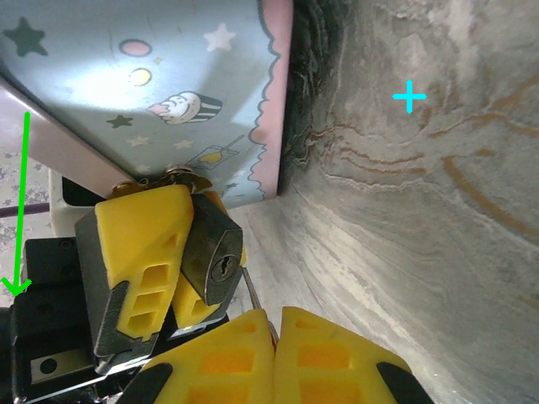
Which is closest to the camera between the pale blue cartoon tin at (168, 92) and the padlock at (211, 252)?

the pale blue cartoon tin

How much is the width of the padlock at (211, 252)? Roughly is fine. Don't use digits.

two centimetres

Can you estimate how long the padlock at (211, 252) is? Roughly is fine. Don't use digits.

four centimetres

